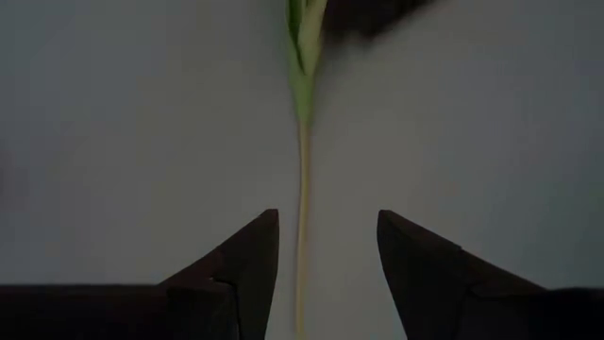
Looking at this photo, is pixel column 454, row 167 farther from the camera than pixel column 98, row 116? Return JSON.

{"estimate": true}

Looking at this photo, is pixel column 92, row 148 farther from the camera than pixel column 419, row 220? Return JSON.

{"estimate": false}

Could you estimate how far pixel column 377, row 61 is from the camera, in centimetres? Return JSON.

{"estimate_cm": 22.4}

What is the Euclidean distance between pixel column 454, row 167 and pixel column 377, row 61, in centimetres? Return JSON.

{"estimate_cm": 10.9}

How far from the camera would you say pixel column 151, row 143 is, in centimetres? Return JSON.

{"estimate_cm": 20.5}

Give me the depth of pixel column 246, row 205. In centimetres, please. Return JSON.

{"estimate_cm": 22.4}

